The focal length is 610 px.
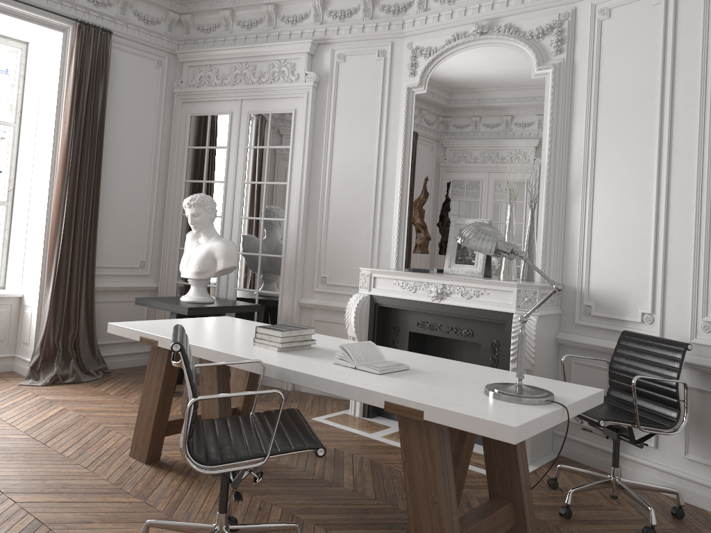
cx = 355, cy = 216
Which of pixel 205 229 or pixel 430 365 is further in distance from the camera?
pixel 205 229

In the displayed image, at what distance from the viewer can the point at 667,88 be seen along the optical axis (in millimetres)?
3738

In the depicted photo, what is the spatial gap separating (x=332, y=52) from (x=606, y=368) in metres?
3.46

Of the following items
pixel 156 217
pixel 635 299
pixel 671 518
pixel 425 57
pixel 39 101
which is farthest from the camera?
pixel 156 217

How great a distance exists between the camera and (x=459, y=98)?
4.84m

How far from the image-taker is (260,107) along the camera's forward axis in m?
5.77

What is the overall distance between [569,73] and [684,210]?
1281 millimetres

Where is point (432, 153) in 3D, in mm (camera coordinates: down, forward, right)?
(-515, 4962, 620)

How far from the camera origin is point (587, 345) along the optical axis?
157 inches

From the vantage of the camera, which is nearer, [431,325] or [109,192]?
[431,325]

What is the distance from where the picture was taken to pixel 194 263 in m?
5.06

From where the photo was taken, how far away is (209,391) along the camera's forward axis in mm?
3645

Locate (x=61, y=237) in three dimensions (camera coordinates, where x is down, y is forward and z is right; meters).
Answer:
(0.18, 5.25, -2.52)

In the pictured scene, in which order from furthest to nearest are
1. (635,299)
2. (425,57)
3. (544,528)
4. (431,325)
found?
(425,57)
(431,325)
(635,299)
(544,528)

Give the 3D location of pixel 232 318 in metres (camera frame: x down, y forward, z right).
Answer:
(0.71, 4.28, -0.86)

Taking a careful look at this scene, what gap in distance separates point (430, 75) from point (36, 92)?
3578 mm

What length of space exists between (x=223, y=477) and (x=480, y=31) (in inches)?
146

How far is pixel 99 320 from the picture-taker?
5.70 metres

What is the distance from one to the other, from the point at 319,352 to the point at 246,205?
2.86 metres

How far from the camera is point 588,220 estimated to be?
4.11m

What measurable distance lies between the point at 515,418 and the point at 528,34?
3.19 m

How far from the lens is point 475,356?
4565mm

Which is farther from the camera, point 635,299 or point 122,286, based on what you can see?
point 122,286
